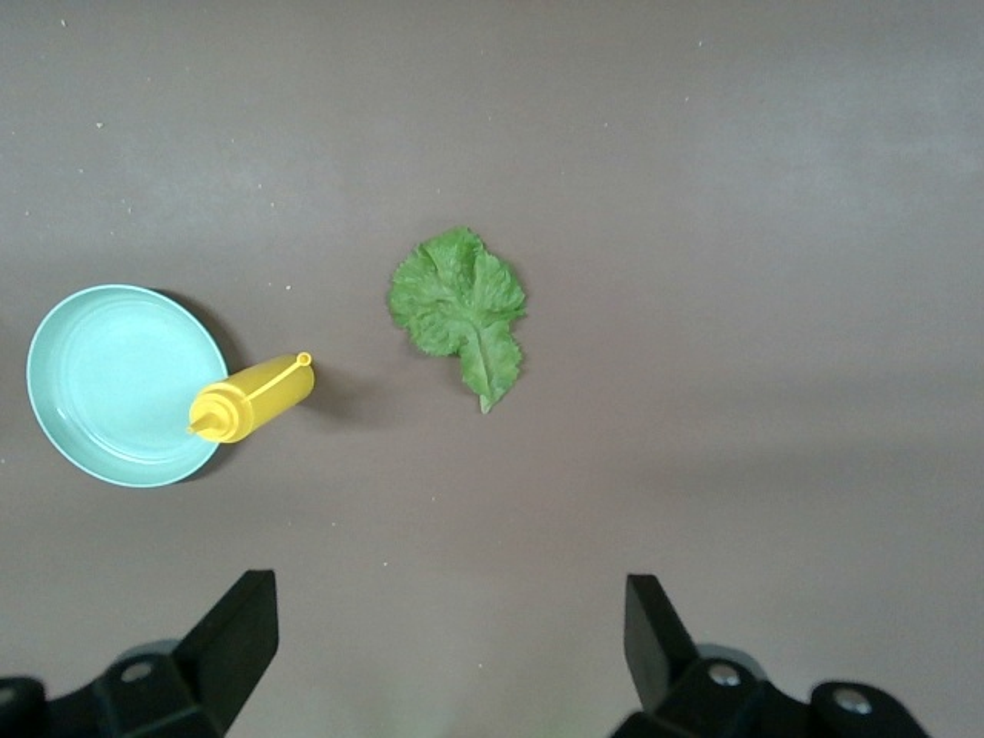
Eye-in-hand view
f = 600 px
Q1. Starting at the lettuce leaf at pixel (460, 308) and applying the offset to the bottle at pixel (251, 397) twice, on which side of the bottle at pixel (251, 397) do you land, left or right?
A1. left

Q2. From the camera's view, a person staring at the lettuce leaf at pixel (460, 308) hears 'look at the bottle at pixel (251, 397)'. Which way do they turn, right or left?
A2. left

